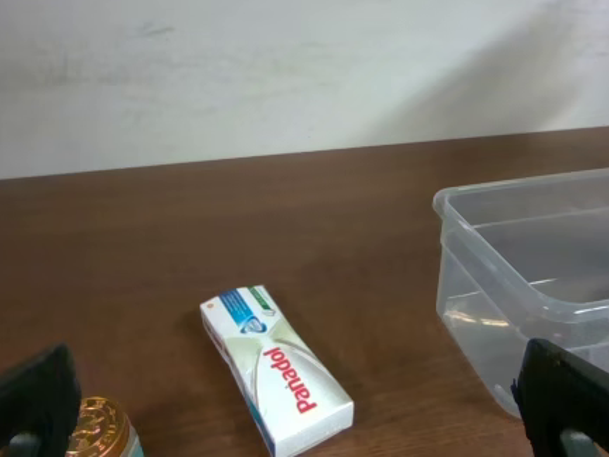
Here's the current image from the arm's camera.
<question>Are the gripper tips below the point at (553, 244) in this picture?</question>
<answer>yes</answer>
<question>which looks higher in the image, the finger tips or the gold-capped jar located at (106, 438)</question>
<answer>the finger tips</answer>
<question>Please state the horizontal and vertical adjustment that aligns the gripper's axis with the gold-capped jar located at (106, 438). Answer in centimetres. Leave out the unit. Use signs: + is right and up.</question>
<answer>-9.0, -11.7</answer>
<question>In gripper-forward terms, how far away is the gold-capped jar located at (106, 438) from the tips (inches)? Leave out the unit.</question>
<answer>2.7</answer>
